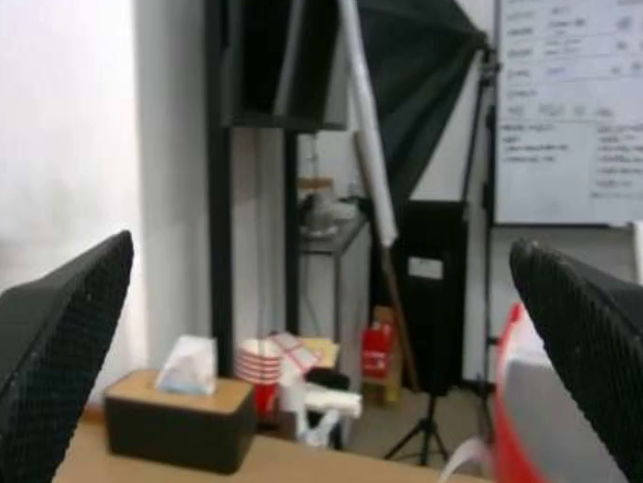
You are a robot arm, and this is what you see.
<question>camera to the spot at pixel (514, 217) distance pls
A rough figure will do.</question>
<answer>I'd estimate 240 cm.</answer>
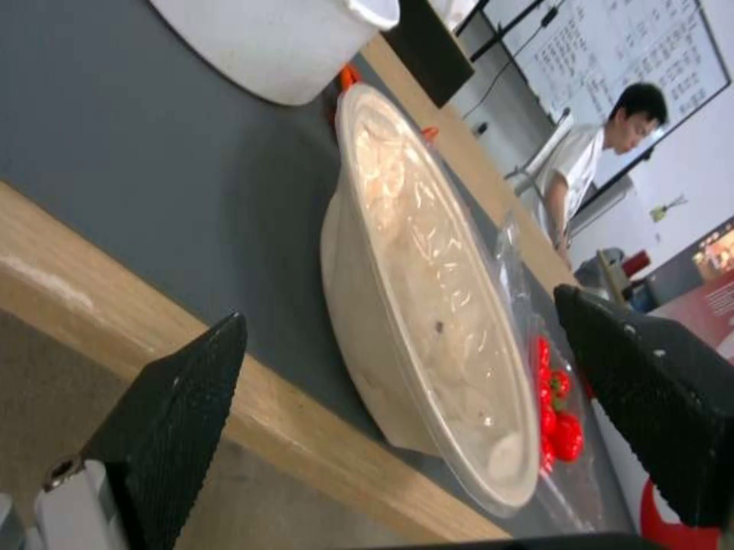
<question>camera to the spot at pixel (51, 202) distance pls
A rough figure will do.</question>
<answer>I'd estimate 14 cm.</answer>
